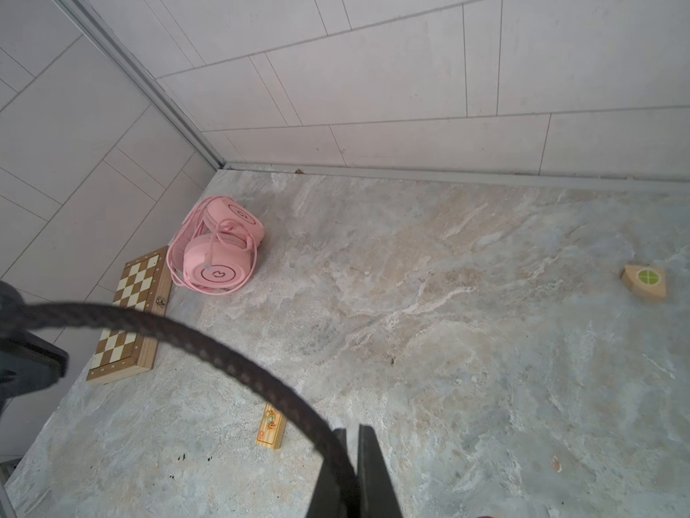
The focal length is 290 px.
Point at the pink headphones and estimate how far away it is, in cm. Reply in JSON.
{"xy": [211, 257], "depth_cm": 44.5}
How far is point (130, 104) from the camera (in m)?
0.614
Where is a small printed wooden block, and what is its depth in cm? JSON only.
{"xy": [645, 279], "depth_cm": 28.8}
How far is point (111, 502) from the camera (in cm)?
42.1
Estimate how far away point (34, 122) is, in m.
0.512
